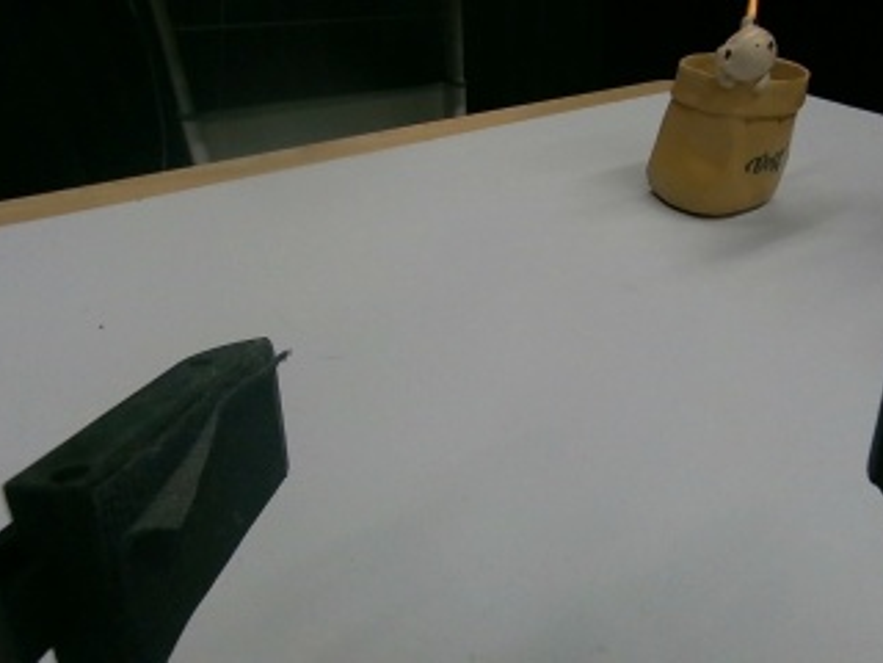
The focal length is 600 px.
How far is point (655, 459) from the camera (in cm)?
20.1
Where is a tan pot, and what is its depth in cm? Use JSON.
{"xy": [724, 131], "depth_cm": 32.6}
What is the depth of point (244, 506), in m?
0.074
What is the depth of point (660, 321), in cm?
26.8
